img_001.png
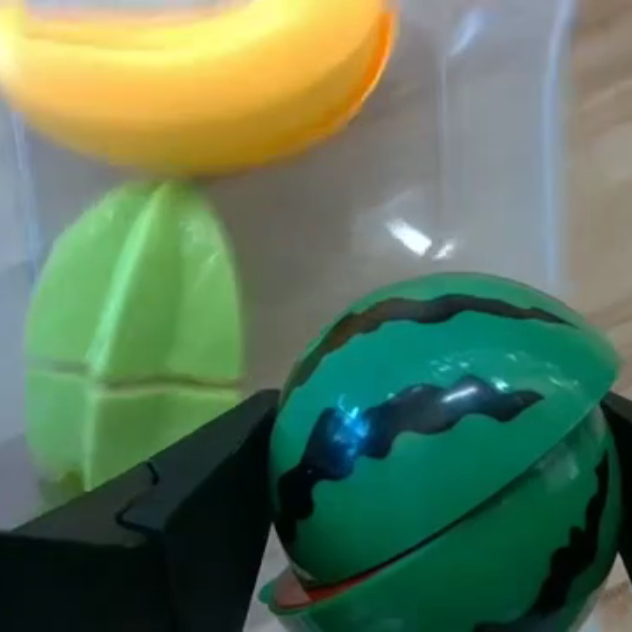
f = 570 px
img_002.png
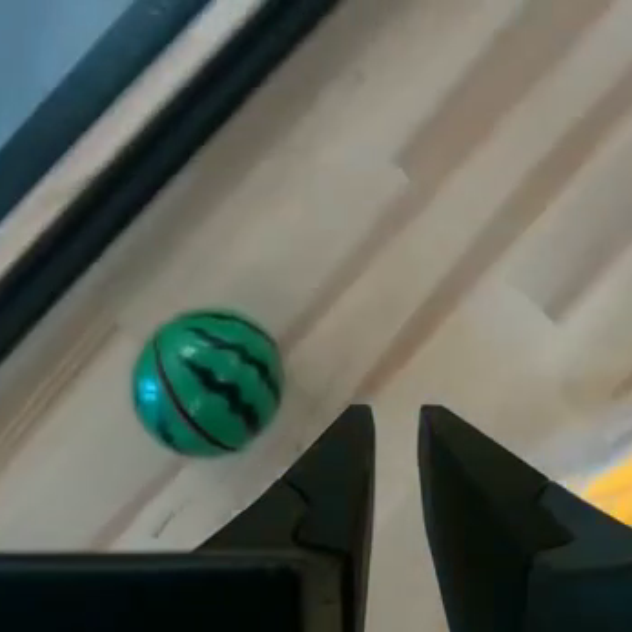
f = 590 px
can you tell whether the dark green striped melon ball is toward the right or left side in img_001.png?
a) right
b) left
a) right
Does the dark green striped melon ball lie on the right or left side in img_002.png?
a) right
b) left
b) left
